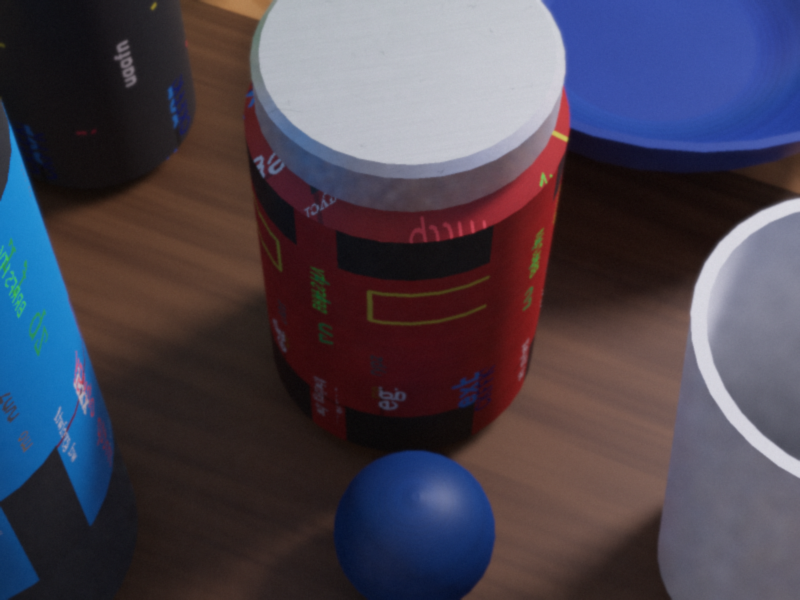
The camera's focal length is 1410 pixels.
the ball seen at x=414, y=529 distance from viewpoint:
328 mm
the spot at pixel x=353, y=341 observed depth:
333 mm
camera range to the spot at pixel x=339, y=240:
300 mm
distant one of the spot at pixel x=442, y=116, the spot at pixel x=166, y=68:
The spot at pixel x=166, y=68
